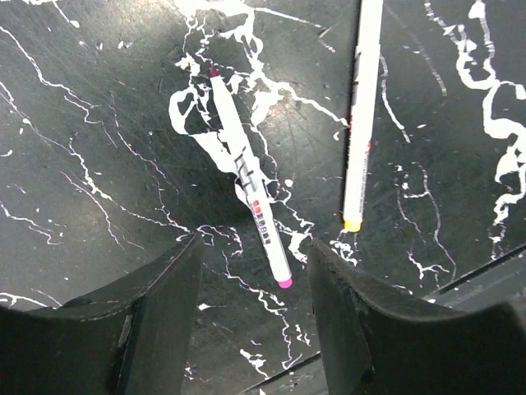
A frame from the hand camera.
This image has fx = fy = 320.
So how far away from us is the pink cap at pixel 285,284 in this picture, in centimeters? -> 19.8
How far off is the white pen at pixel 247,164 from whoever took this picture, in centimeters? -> 16.5
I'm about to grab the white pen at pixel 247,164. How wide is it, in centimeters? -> 1.0
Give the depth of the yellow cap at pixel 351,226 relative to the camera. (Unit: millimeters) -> 189
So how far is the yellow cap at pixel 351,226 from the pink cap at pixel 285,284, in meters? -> 0.053
